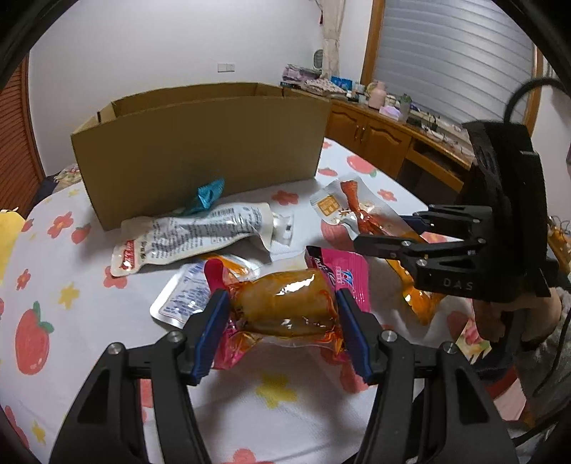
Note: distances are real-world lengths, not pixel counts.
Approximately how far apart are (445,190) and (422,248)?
1538 millimetres

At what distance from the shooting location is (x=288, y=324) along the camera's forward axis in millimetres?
99

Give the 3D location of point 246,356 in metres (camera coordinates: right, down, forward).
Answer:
(-0.025, 0.081, 0.132)

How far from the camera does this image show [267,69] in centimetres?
171.6

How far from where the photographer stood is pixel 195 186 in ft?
0.750

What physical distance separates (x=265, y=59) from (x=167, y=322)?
7.657ft

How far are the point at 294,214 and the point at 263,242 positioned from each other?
73 millimetres

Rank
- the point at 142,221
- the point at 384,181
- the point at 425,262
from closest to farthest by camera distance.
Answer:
the point at 425,262 < the point at 142,221 < the point at 384,181

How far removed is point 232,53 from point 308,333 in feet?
7.302

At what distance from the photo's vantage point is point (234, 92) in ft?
1.184

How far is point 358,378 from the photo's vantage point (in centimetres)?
12.6

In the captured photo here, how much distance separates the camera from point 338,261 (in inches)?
5.26

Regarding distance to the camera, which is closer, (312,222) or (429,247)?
(429,247)

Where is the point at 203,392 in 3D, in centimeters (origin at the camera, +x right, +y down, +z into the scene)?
(-5.2, 10.0, 10.8)

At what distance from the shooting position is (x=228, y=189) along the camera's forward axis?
0.846 feet

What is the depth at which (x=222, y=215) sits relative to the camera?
0.211m

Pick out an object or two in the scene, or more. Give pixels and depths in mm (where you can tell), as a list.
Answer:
- wooden cabinet (375, 135): 1257 mm
- flowered bedsheet (53, 285)
- small teal wrapper (209, 194): 207 mm
- pink-and-orange packet (285, 303): 101 mm

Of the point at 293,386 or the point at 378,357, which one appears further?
the point at 293,386
